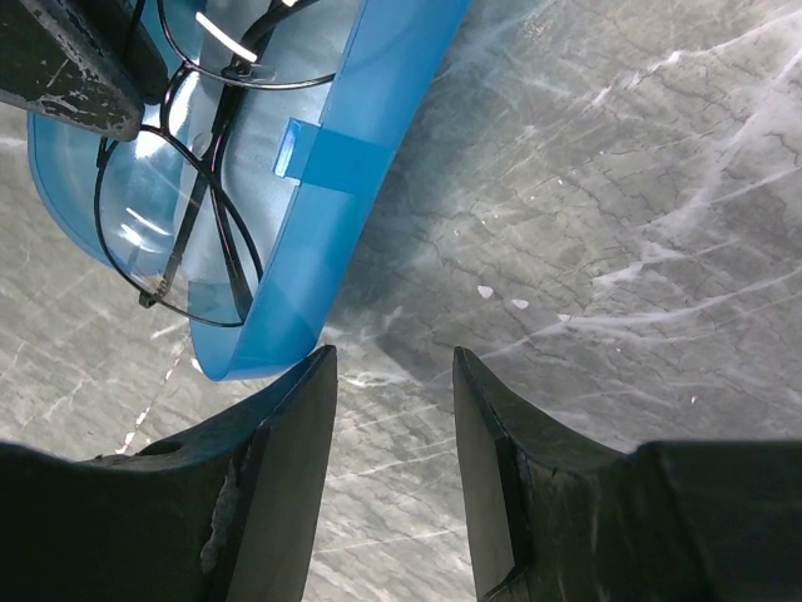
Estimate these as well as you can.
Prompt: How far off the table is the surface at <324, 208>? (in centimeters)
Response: 4 centimeters

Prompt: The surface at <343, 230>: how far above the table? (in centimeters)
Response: 3 centimeters

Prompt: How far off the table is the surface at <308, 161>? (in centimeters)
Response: 4 centimeters

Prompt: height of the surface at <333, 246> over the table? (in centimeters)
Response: 3 centimeters

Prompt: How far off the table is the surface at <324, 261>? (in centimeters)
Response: 3 centimeters

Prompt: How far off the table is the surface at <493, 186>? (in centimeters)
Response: 0 centimeters

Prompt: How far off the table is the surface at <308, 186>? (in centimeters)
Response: 4 centimeters

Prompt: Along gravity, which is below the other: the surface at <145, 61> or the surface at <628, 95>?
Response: the surface at <628, 95>

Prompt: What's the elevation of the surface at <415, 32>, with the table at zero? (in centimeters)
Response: 3 centimeters

